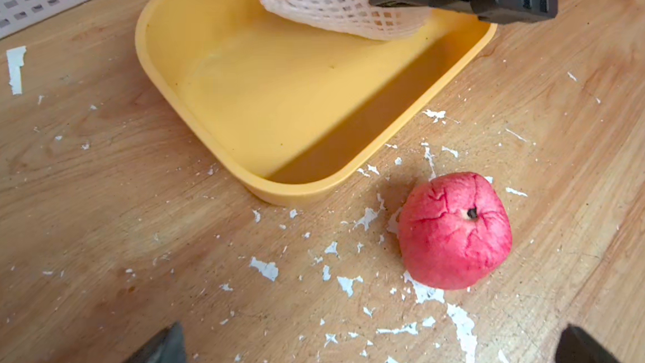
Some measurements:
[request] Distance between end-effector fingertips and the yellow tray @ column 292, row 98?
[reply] 222 millimeters
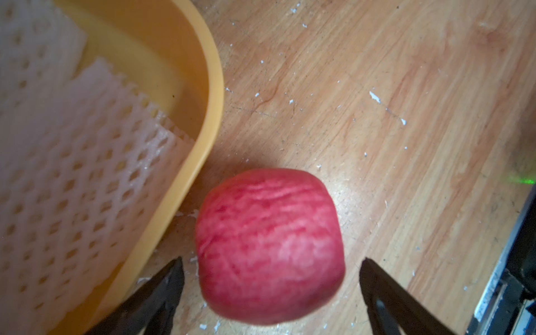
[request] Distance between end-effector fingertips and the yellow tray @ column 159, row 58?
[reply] 137 millimeters
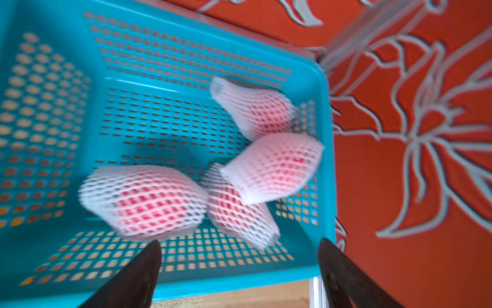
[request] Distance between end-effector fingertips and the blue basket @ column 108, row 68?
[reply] 281 millimeters
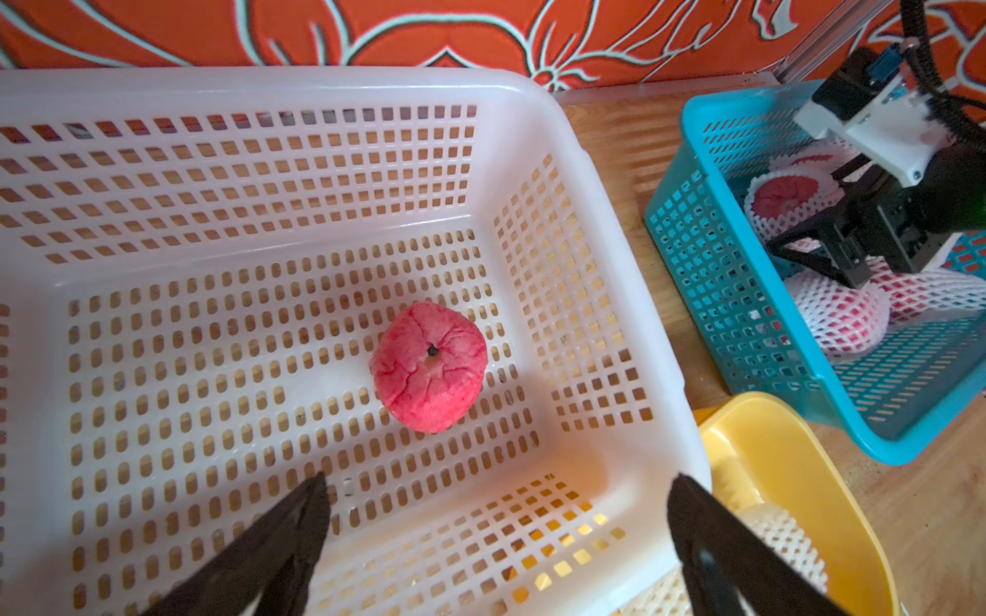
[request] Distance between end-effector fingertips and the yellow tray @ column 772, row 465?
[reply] 287 millimeters
